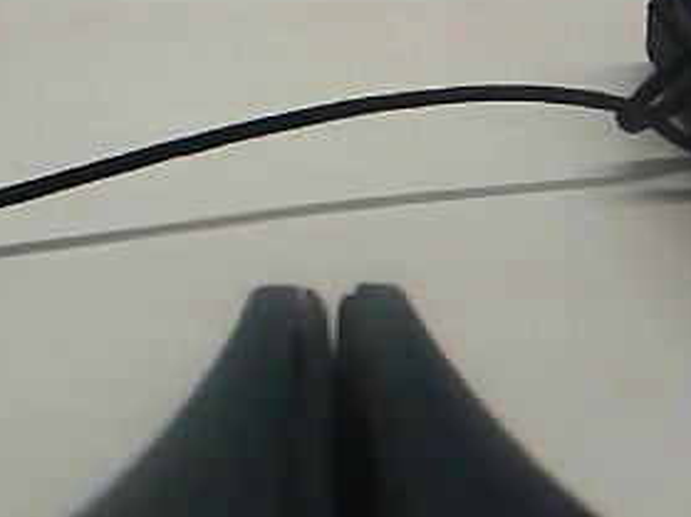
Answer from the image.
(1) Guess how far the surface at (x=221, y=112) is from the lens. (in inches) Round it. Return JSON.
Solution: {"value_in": 20}
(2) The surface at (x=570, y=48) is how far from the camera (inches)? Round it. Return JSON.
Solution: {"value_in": 22}
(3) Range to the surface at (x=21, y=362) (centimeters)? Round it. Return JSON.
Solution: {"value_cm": 39}
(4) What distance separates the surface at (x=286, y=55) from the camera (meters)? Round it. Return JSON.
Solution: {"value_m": 0.54}
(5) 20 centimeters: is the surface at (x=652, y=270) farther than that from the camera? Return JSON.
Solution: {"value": true}
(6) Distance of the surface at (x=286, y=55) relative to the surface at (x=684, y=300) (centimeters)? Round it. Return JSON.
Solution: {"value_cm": 21}
